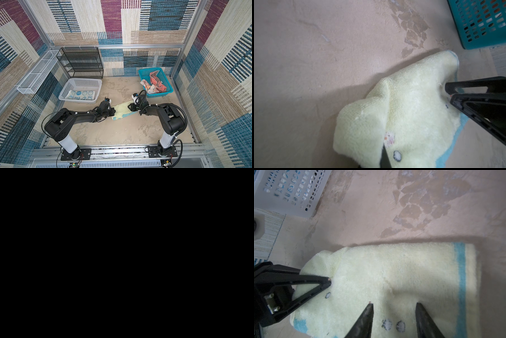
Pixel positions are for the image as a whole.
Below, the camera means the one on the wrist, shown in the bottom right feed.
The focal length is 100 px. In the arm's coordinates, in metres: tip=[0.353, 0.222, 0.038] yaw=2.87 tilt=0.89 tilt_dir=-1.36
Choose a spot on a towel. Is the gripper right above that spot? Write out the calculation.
Towel: pixel (400, 270)
Where the gripper would land: (397, 308)
Offset right in the picture ≈ 0.006 m
Offset up in the picture ≈ 0.035 m
Picture right, in the arm's axes = (cos(yaw), sin(yaw)) = (cos(2.87), sin(2.87)) = (-0.963, 0.268)
Picture up, in the arm's axes = (-sin(yaw), cos(yaw)) = (-0.268, -0.963)
Move = offset right · picture right + offset up · picture up = 0.006 · (-0.963, 0.268) + 0.035 · (-0.268, -0.963) = (-0.015, -0.032) m
New position = tip + move = (0.353, 0.222) + (-0.015, -0.032) = (0.338, 0.190) m
Distance to move = √((-0.015)² + (-0.032)²) = 0.035 m
Lined up (within 0.02 m)? 0.035 ≥ 0.02, so no
